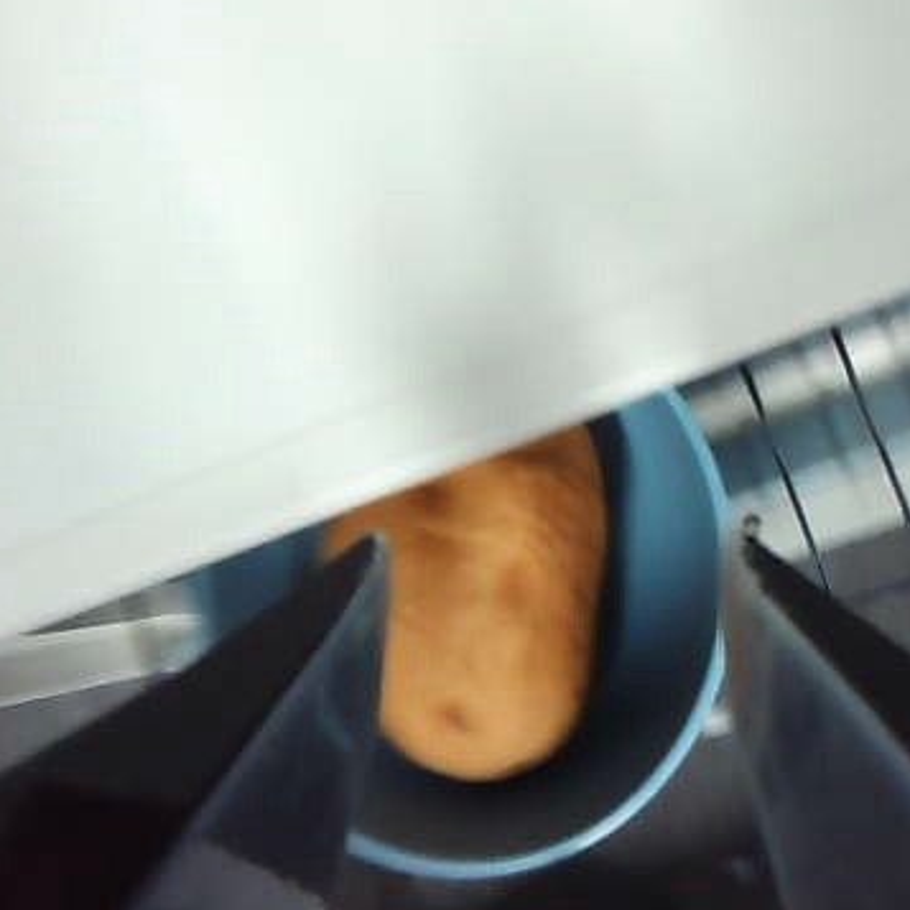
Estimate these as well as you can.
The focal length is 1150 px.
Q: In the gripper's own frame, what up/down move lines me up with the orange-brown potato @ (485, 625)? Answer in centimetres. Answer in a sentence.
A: Move 6.9 cm down.
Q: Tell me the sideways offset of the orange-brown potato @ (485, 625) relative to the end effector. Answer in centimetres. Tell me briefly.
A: From here, 1.7 cm to the left.
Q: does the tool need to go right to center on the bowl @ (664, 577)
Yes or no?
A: Yes
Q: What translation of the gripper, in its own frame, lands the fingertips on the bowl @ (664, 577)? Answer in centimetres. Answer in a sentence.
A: Shift 2.2 cm to the right, 7.3 cm down and 11.0 cm forward.
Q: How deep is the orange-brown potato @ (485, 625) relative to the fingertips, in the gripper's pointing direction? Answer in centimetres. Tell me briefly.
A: About 8.5 cm along the axis.
